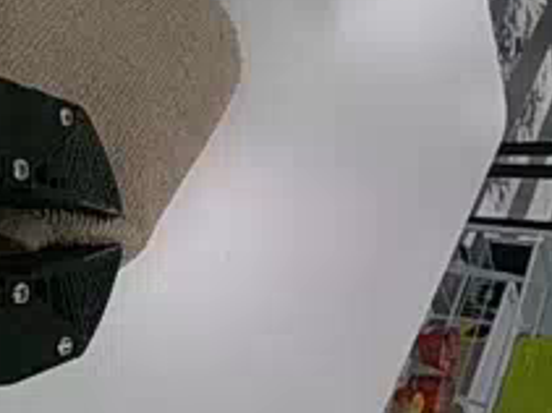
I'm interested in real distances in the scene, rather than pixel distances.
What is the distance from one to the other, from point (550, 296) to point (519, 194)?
205.2 centimetres

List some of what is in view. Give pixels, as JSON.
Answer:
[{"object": "towel", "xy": [129, 35]}]

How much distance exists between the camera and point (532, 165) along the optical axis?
2.281m

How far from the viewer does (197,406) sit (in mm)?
349

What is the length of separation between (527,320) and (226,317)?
199.0 cm

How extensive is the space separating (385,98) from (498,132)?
0.318 m

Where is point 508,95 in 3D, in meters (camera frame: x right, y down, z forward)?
(1.439, -0.685, 3.438)

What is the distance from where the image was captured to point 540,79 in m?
3.970

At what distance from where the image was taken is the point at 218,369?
361 mm

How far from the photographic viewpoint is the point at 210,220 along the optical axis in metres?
0.350

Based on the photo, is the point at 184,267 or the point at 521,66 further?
the point at 521,66

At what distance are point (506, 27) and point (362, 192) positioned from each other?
327.5 cm

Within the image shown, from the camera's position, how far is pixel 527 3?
3.624 m

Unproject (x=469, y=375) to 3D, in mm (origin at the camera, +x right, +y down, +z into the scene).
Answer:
(698, 609, 1982)

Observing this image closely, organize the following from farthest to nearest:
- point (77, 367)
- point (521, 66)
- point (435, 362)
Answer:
point (521, 66) > point (435, 362) > point (77, 367)

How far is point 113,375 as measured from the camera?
30.0 centimetres

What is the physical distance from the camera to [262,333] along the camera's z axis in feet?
1.293

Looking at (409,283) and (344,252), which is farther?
(409,283)
